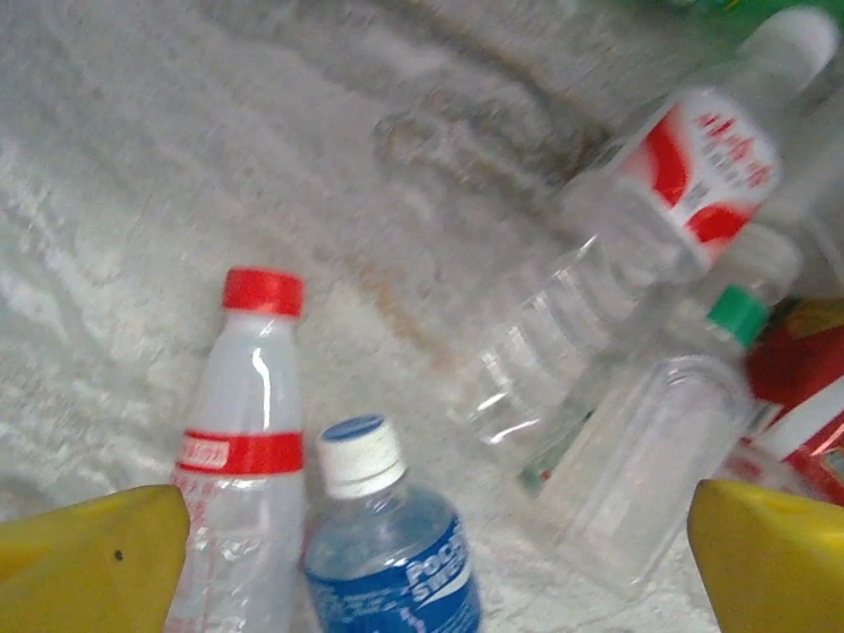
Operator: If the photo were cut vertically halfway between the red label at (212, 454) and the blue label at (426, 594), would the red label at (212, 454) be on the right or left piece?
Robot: left
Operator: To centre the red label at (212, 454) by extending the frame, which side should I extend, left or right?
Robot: left
